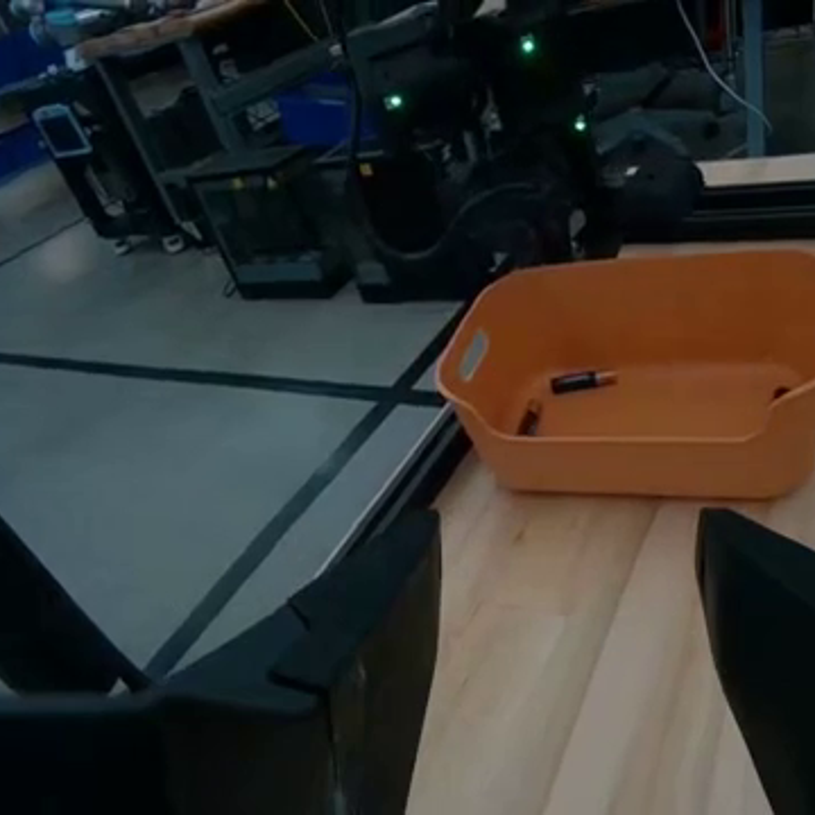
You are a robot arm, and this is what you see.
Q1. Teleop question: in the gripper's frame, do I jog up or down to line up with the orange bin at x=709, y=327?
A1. down

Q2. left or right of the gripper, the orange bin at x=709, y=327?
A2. right

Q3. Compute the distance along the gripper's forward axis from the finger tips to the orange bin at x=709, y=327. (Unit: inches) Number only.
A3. 12.6

